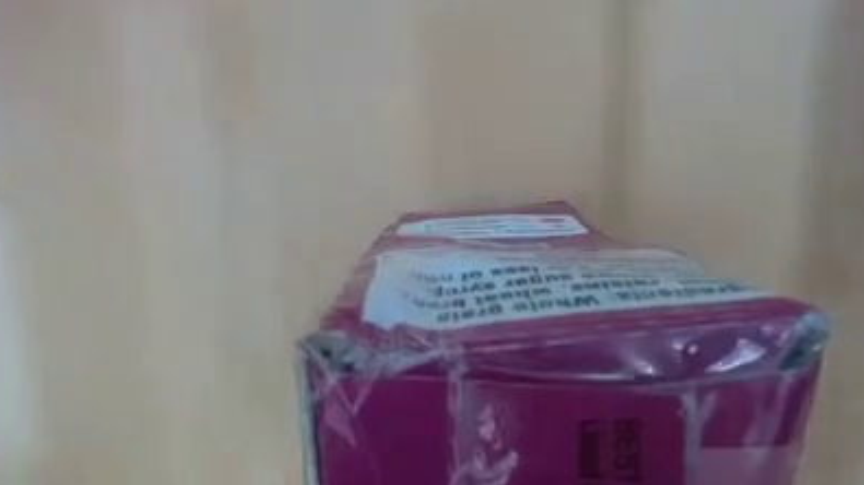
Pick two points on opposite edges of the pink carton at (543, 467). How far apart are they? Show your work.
Actual span ≈ 4.1 cm
Endpoints: (305, 467), (795, 467)
Apparent span = 795 − 305 = 490 px
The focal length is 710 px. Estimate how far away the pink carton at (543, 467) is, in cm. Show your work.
Distance from the camera = focal length × actual span ÷ apparent span = 710 × 4.1 ÷ 490 = 5.9 cm
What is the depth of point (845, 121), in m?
0.17
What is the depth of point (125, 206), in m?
0.22
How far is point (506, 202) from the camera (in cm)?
19.0
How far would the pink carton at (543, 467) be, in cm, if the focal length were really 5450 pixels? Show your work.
Distance from the camera = focal length × actual span ÷ apparent span = 5450 × 4.1 ÷ 490 = 45.6 cm
